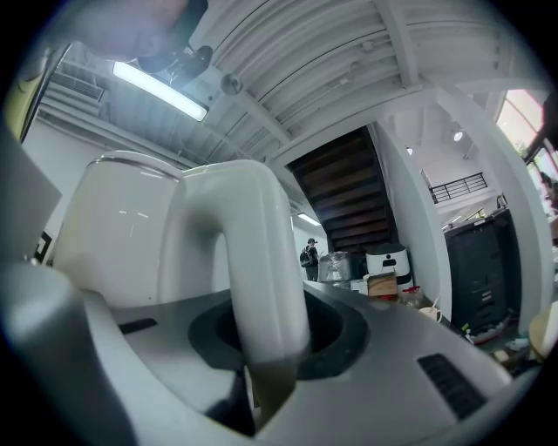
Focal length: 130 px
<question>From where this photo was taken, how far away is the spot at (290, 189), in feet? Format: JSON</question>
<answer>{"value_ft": 9.8}</answer>
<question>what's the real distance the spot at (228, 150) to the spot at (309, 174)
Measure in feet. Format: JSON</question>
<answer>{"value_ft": 4.7}</answer>
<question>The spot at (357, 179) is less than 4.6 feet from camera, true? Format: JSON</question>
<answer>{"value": false}</answer>
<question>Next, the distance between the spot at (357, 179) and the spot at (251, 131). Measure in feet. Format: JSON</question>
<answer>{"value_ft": 5.8}</answer>
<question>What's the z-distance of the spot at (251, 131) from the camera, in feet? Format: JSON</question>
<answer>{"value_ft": 5.5}</answer>
